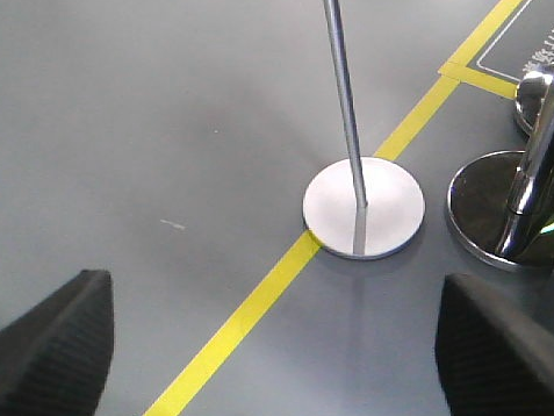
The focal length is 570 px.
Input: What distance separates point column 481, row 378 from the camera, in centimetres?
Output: 9
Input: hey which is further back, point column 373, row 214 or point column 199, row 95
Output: point column 199, row 95
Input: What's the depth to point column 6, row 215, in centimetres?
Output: 151
